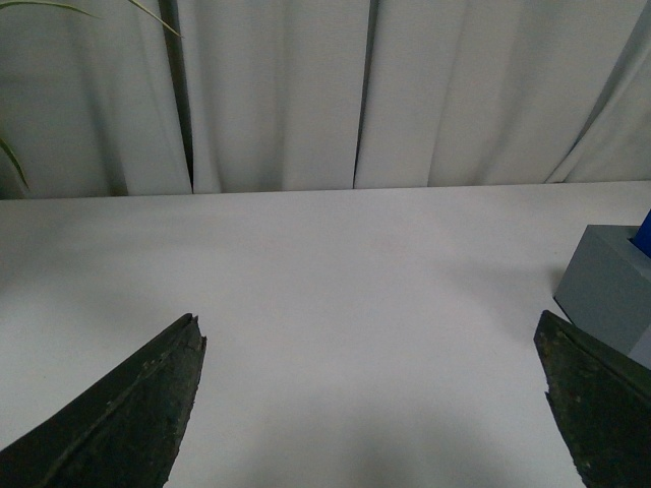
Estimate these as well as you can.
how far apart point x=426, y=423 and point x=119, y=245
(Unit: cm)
Roughly 35.9 cm in a straight line.

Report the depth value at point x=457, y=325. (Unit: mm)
Roughly 356 mm from the viewpoint.

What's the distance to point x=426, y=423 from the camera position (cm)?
I'd estimate 27.7 cm.

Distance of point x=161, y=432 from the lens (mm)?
Looks like 81 mm.

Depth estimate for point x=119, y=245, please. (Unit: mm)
That's 442 mm.

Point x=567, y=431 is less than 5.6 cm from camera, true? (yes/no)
No

